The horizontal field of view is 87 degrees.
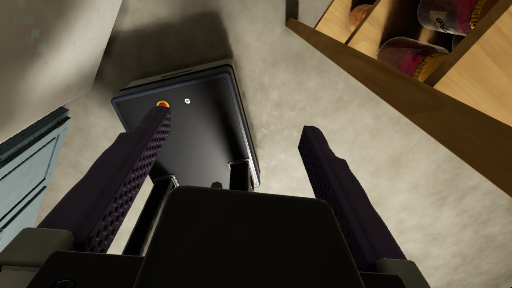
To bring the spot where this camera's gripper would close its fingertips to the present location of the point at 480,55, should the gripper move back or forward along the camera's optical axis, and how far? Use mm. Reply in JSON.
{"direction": "forward", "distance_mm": 156}

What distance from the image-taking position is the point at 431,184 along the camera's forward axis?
5.370 feet

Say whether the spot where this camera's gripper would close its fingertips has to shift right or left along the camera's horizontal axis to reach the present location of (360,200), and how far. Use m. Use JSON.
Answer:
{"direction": "right", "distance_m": 0.053}

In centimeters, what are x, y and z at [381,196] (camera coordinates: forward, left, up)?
(166.7, -77.7, -32.5)

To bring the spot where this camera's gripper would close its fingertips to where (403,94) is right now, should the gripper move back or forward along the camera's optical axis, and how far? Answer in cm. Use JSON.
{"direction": "forward", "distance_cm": 15.3}

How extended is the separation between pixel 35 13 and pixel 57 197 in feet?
4.239

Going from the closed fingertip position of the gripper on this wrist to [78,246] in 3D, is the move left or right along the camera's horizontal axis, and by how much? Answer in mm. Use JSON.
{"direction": "left", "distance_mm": 36}

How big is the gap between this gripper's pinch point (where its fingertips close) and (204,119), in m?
0.941

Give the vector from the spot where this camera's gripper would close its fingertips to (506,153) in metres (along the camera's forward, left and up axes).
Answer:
(0.029, -0.195, -0.017)

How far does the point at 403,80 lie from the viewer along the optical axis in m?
0.332

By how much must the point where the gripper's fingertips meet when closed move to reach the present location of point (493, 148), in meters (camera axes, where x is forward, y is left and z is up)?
(0.039, -0.194, -0.013)

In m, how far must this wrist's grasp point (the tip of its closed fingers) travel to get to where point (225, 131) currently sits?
0.955

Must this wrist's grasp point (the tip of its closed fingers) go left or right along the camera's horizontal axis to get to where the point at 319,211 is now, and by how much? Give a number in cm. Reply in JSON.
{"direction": "right", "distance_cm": 2.3}

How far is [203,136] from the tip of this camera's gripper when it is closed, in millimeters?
976

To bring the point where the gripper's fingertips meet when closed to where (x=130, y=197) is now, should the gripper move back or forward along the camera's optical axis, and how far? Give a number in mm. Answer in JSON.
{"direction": "back", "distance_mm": 62}

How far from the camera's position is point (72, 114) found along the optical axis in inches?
52.04

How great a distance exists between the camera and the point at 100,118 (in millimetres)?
1338

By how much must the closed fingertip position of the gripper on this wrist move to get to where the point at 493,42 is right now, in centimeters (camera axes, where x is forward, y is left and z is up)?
(14.9, -29.1, 11.0)

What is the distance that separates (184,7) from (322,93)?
0.730 metres

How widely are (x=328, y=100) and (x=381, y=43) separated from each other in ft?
2.380
